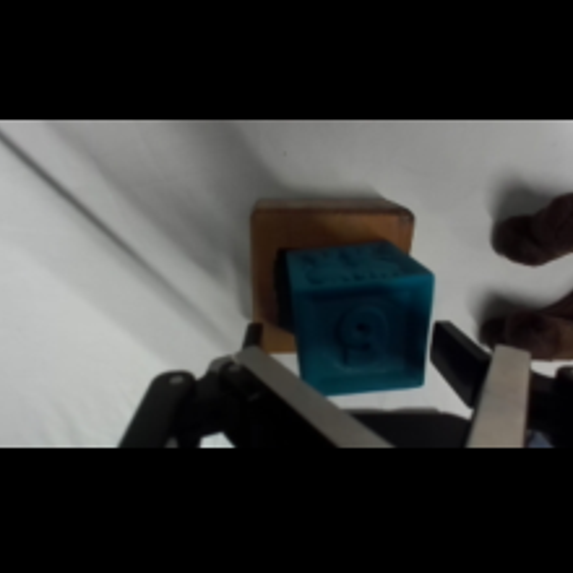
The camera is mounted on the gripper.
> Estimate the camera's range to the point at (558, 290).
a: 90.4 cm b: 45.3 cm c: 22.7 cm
c
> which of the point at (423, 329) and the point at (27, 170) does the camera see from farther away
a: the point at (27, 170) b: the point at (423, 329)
a
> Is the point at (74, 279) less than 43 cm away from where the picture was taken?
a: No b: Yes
b
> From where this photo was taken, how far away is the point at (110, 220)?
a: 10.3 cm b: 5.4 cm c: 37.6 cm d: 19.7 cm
d
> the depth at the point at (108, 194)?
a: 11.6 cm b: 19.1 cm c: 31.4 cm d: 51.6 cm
b
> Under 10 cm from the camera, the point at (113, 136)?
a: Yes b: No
b
